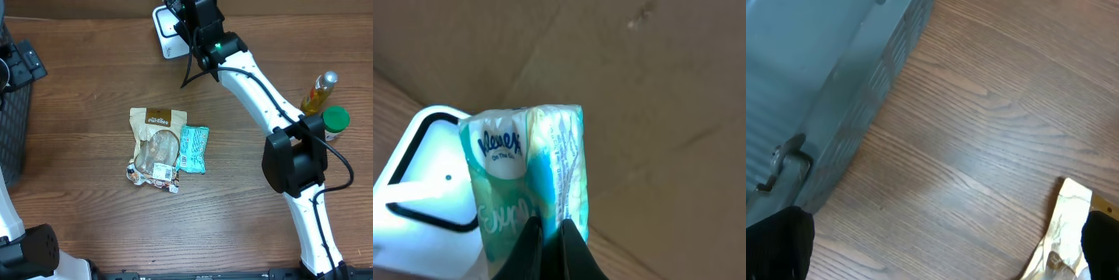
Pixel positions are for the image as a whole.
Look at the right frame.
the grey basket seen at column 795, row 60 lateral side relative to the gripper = left
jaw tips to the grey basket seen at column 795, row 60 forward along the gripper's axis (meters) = 0.324
